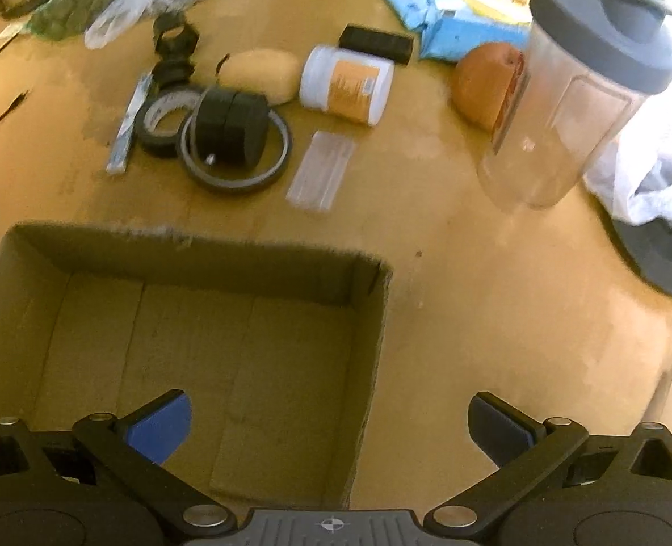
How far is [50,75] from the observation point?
37.7 cm

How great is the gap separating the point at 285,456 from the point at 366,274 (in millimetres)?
117

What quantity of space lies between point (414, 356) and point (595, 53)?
20.6 centimetres

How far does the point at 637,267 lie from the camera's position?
0.293 m

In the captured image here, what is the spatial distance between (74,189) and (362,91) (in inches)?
9.88

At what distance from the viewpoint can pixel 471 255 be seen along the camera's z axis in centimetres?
29.2

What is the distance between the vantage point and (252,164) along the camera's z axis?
0.297 meters

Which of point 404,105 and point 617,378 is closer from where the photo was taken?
point 617,378

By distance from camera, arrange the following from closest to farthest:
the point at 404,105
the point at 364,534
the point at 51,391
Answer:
the point at 364,534 < the point at 51,391 < the point at 404,105

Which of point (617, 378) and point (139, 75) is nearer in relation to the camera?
point (617, 378)

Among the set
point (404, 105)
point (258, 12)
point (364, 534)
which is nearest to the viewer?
point (364, 534)

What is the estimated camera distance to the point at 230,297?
0.881 feet

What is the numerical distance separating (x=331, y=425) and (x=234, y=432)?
0.058 m

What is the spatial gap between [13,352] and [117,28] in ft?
1.265

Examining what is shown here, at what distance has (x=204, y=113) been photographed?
10.57 inches

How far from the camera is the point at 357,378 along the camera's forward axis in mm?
212

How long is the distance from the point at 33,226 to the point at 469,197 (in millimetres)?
304

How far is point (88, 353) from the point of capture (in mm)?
251

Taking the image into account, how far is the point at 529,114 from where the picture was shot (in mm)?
227

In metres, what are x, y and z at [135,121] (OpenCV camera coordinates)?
(-0.169, -0.130, 0.317)

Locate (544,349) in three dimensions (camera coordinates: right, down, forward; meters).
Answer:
(0.144, 0.051, 0.266)

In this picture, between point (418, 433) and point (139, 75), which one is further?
point (139, 75)

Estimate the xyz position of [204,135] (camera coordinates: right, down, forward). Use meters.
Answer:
(-0.090, -0.095, 0.272)
